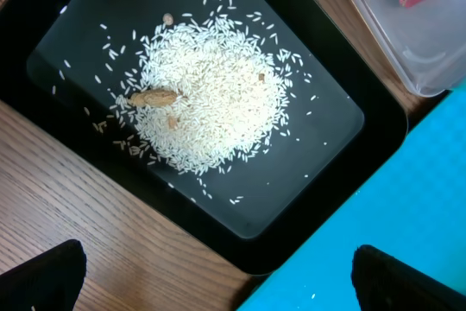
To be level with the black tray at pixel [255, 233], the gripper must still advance 144 millimeters.
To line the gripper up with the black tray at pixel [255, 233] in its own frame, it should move 35 millimeters to the right and 118 millimeters down.
